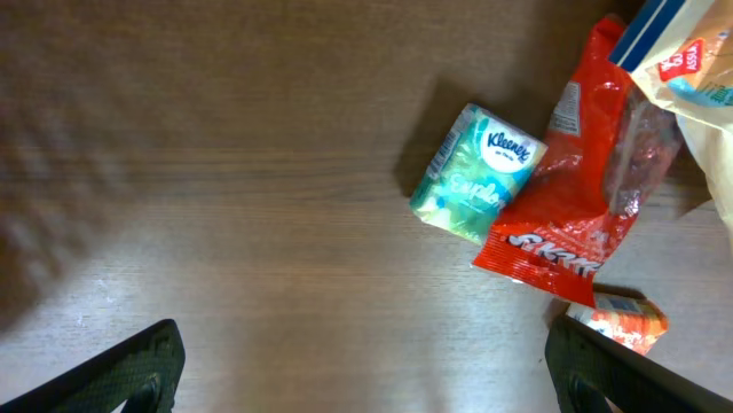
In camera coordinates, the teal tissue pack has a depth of 8.4 in.
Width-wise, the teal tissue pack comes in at 2.1 in.
